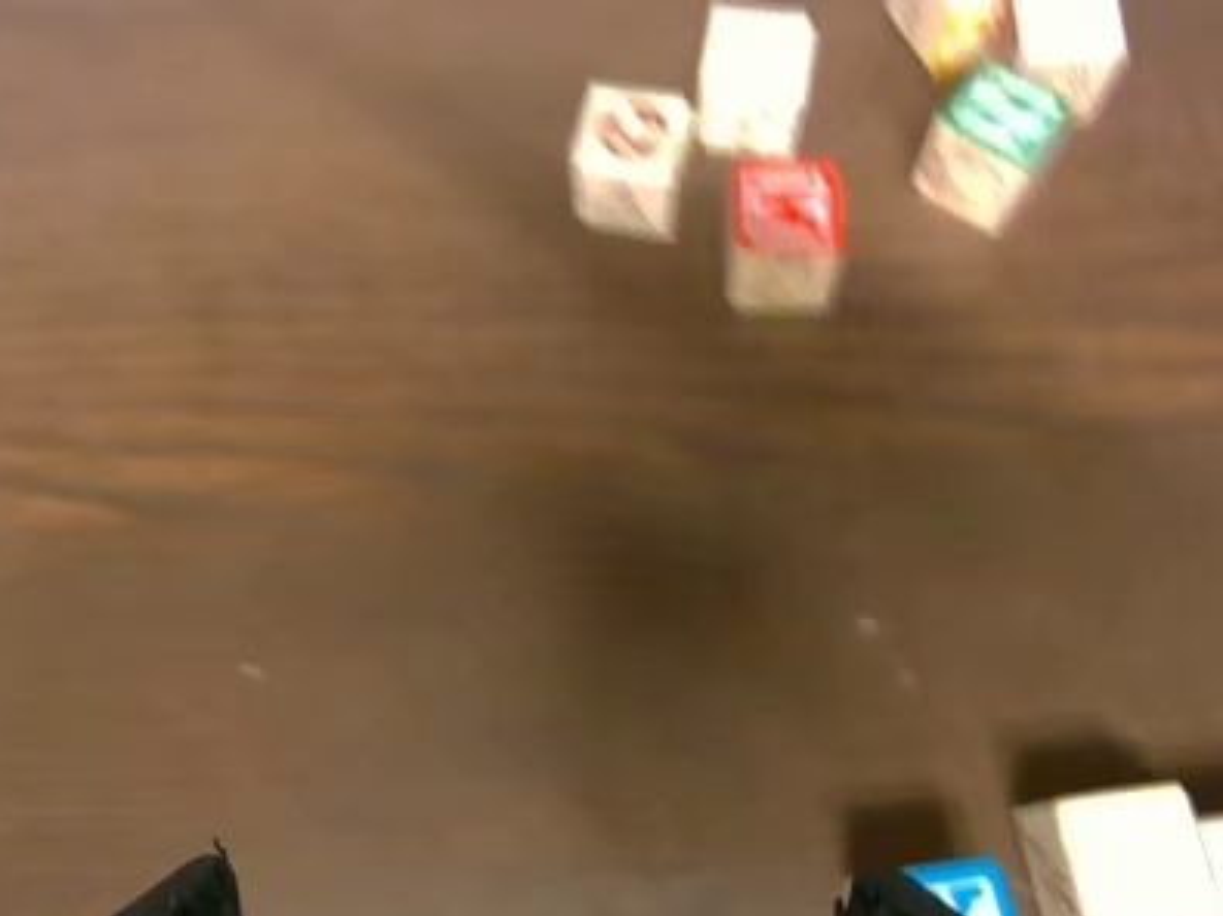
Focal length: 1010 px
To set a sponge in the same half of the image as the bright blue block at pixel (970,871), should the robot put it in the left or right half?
Right

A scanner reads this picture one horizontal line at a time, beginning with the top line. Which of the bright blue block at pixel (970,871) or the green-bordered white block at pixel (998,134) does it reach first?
The green-bordered white block

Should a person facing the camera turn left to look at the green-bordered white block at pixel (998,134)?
Yes

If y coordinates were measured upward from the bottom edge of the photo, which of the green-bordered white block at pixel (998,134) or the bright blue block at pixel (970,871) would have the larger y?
The green-bordered white block

